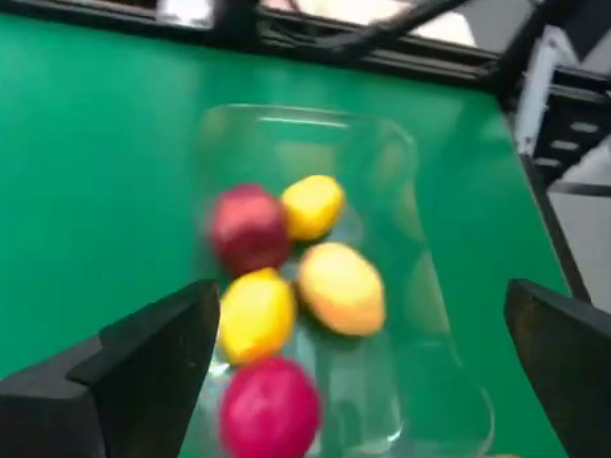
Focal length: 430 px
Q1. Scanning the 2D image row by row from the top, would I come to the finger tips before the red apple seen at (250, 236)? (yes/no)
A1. No.

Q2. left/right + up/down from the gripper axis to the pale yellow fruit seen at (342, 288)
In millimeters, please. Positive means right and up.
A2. -1, -97

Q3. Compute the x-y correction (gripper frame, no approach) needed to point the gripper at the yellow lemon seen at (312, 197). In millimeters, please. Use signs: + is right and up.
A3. -24, -46

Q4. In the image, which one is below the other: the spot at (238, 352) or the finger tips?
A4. The spot at (238, 352).

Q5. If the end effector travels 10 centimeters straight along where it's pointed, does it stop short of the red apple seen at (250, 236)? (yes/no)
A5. Yes.

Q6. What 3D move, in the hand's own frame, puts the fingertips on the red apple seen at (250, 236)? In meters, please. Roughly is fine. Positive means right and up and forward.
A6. -0.07, -0.06, 0.20

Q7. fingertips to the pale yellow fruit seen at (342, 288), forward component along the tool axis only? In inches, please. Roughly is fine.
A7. 7

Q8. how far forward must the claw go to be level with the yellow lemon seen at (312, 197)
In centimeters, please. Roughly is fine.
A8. 26

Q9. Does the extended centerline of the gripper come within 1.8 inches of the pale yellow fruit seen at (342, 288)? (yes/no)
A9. No.

